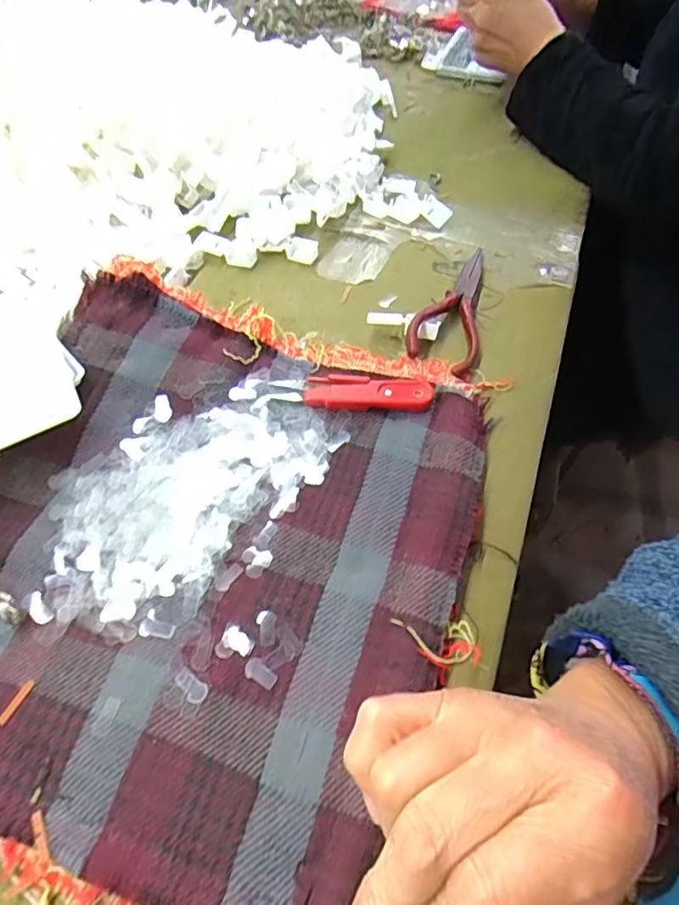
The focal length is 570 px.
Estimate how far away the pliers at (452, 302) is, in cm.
44.8
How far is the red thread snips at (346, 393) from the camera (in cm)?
38.1
